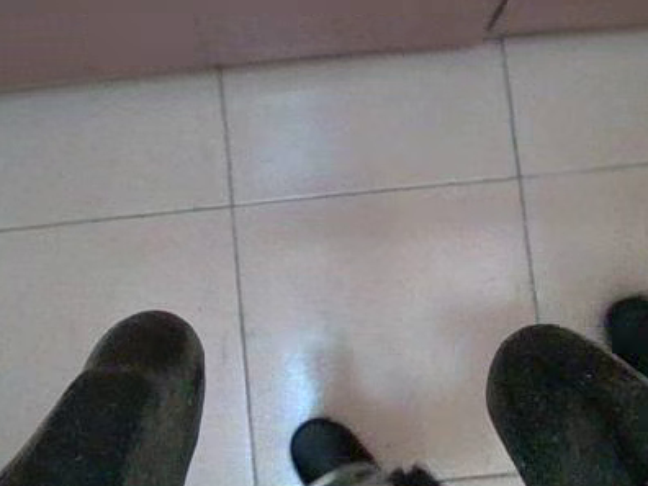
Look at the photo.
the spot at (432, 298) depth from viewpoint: 65.7 cm
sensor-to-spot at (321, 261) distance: 66.4 cm
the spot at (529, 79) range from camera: 68.8 cm
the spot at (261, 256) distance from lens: 66.6 cm
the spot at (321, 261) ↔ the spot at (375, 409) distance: 15.7 cm
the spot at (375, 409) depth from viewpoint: 63.9 cm
